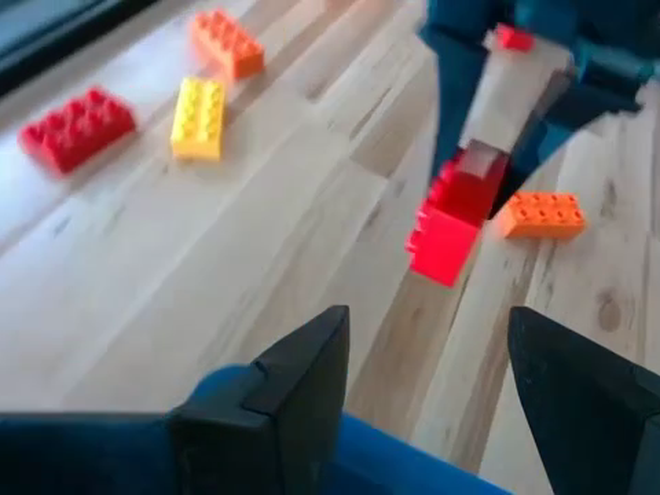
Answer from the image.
Does the yellow brick at pixel (195, 135) have a width smaller than 6 centimeters? Format: JSON
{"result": true}
To get the yellow brick at pixel (195, 135) to the orange block at pixel (223, 41), which way does it have to go in the frame: down or up? Format: JSON
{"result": "up"}
